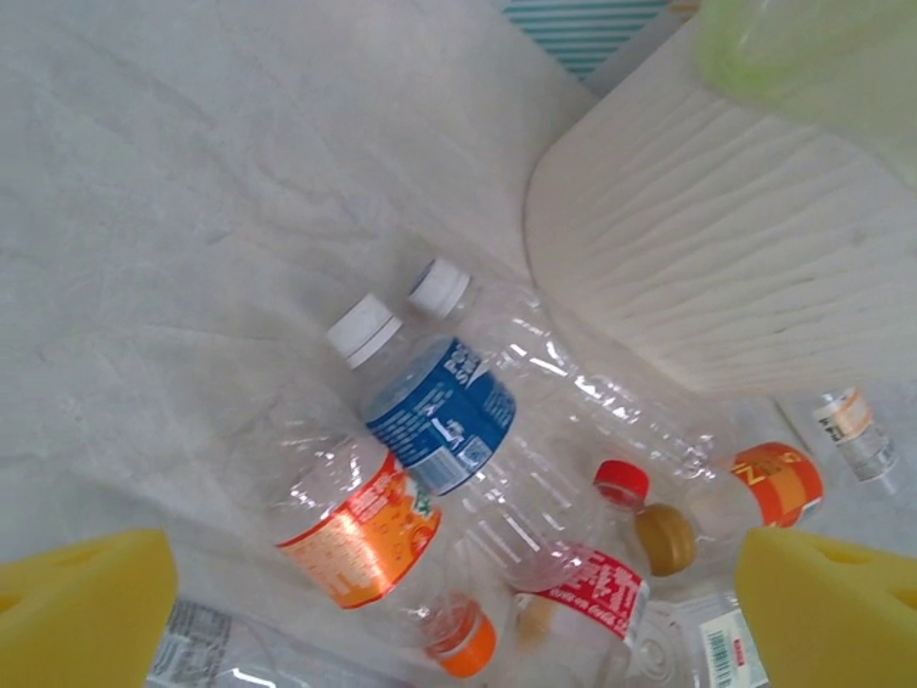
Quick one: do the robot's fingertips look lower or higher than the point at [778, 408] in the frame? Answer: lower
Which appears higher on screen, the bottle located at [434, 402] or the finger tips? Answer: the bottle located at [434, 402]
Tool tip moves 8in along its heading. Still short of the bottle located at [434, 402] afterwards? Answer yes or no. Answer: no
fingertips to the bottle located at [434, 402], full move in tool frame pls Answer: left 0.3in, then down 2.1in, then forward 5.4in
